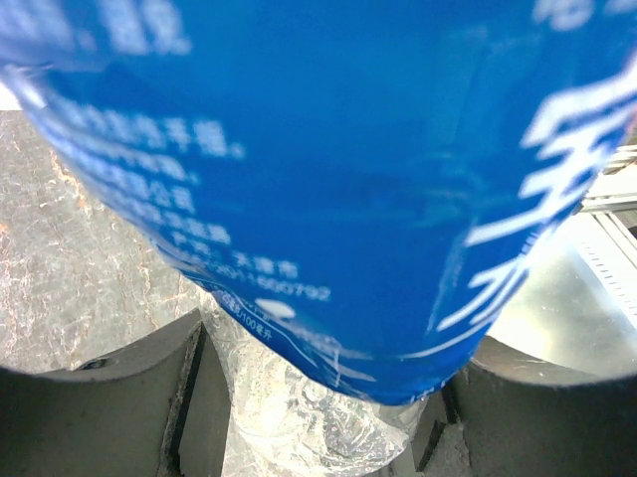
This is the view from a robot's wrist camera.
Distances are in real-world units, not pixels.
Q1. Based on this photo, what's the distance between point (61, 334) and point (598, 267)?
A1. around 75.4cm

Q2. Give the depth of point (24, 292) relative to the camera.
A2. around 46.6cm

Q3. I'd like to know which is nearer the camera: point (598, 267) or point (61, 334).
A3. point (61, 334)

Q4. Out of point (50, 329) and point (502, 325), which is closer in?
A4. point (50, 329)

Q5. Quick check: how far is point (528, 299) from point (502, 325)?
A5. around 6.7cm

